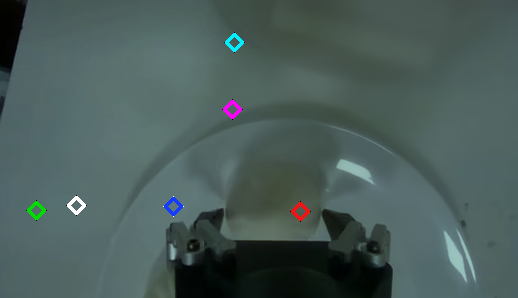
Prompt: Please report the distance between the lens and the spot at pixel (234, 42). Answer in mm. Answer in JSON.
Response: {"answer_mm": 270}

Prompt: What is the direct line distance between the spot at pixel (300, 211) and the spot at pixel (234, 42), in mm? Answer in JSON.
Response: {"answer_mm": 173}

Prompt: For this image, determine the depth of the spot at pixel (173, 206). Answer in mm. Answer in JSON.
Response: {"answer_mm": 240}

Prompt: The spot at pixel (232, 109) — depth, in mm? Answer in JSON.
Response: {"answer_mm": 262}

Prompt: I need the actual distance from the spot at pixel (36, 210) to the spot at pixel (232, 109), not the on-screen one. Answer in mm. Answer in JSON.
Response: {"answer_mm": 204}

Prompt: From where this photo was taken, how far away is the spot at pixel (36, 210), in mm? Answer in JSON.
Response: {"answer_mm": 252}

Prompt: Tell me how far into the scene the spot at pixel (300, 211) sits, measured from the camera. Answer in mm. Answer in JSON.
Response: {"answer_mm": 244}

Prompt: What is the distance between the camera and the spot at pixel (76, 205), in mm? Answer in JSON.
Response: {"answer_mm": 253}

